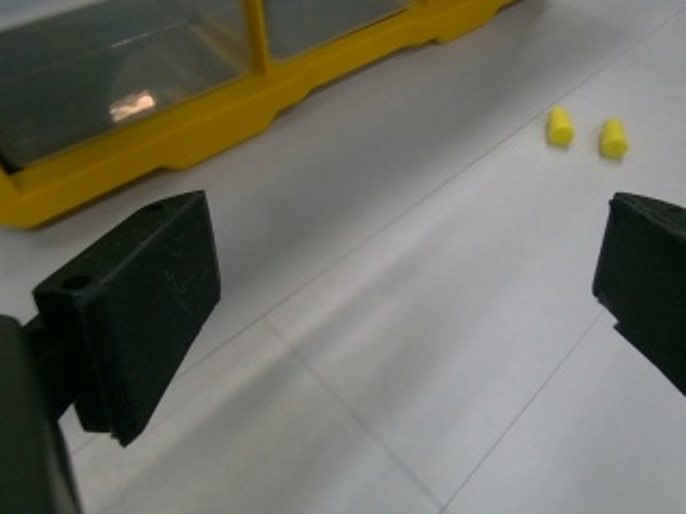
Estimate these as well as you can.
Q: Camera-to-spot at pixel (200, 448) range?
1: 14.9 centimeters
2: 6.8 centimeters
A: 1: 14.9 centimeters
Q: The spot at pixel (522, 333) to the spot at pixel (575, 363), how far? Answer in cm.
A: 2.2 centimeters.
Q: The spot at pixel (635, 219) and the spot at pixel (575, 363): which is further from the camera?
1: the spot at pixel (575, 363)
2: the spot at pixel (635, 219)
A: 1: the spot at pixel (575, 363)
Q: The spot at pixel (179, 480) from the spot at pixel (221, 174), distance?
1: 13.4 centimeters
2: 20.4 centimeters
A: 1: 13.4 centimeters
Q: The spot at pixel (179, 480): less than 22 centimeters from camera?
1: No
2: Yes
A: 2: Yes
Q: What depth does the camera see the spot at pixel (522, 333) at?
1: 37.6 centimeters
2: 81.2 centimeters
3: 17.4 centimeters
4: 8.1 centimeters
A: 3: 17.4 centimeters
